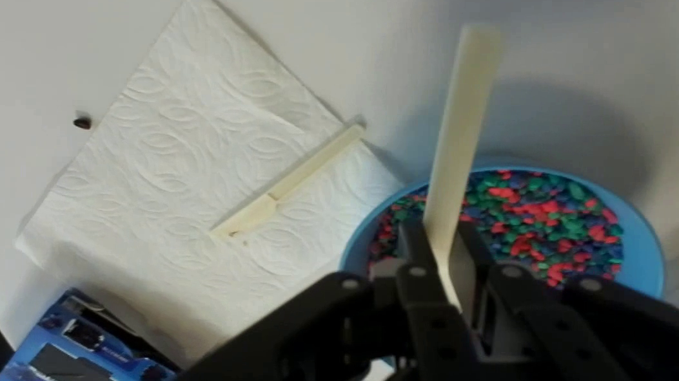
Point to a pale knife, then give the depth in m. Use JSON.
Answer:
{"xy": [295, 176], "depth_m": 0.313}

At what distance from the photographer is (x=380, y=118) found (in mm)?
284

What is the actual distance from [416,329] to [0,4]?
0.313 meters

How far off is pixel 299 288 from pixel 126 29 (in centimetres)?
21.5

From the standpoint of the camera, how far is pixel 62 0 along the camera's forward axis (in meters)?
0.274

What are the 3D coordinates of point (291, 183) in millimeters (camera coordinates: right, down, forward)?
(-32, -5, 317)

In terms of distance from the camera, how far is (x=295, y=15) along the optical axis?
25.9 centimetres

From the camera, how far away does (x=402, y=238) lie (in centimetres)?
15.7

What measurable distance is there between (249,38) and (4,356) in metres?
1.009

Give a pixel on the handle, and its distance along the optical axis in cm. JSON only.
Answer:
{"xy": [463, 119], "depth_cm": 14.2}

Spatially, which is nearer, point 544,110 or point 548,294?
point 548,294

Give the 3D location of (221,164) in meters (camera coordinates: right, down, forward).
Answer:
(-0.079, -0.017, 0.319)

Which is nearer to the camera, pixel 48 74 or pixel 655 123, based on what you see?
pixel 655 123

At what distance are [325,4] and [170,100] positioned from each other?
0.116m

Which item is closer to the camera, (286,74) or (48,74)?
(286,74)

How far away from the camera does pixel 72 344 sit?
1.275 feet

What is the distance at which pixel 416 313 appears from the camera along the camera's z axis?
10.0 cm

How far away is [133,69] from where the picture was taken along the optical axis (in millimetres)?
291

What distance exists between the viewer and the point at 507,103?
0.267 meters
